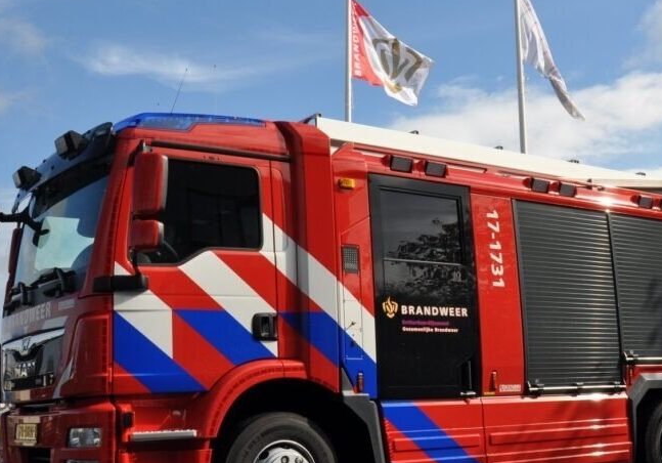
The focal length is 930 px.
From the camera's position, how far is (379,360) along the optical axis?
7284mm

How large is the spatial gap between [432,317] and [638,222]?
10.6 feet

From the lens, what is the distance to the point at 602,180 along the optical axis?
10.2 m

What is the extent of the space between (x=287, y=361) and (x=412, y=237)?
1627 mm

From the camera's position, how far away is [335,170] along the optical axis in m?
7.36

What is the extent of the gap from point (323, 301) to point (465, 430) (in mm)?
1676

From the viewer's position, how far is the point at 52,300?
6820 millimetres

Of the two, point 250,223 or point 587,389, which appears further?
point 587,389

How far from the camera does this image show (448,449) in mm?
7451

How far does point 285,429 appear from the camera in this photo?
22.1ft

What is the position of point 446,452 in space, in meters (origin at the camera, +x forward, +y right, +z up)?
(7.43, 0.92, -1.76)

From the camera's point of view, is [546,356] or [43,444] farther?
[546,356]

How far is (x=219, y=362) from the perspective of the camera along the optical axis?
21.7 feet

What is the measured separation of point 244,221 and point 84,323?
136cm

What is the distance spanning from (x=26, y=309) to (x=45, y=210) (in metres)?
0.80

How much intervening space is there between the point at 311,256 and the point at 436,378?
1.50 meters

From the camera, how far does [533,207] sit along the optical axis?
871 cm

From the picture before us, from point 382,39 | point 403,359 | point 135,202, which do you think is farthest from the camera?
point 382,39

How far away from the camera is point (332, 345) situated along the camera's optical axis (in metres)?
7.03

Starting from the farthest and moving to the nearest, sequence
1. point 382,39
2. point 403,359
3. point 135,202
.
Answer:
point 382,39 → point 403,359 → point 135,202

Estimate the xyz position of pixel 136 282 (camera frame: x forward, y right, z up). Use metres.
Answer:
(6.36, -1.31, -0.34)

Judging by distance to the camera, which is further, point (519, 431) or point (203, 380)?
point (519, 431)

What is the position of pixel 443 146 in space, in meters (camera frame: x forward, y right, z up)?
(8.62, 1.04, 0.78)
